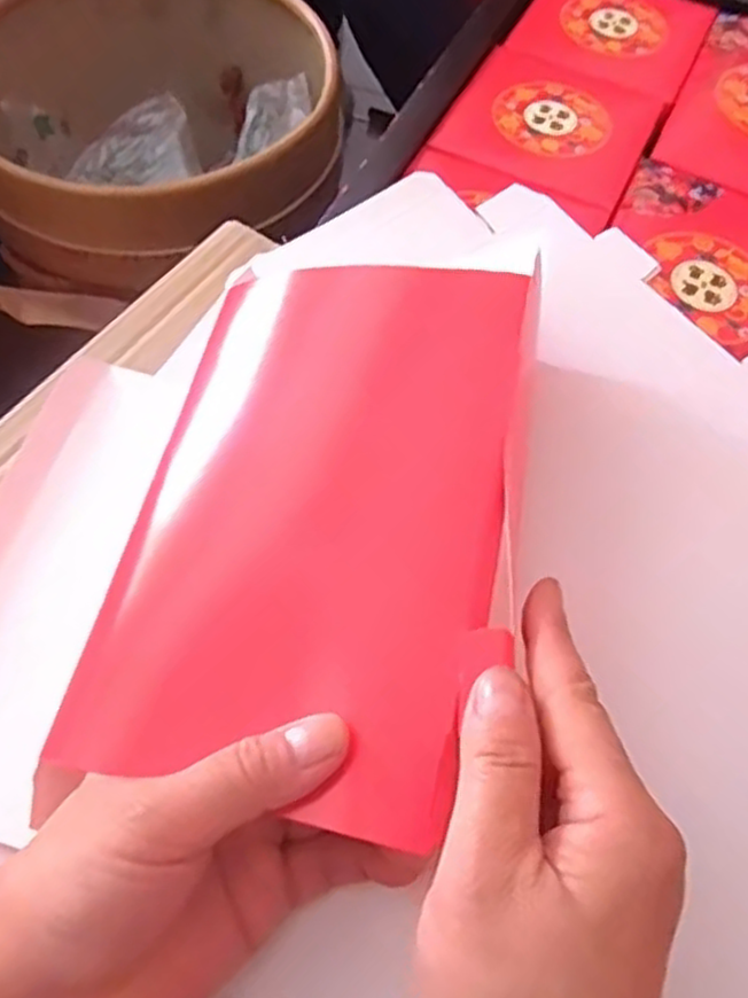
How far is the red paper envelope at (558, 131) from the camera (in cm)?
53.4
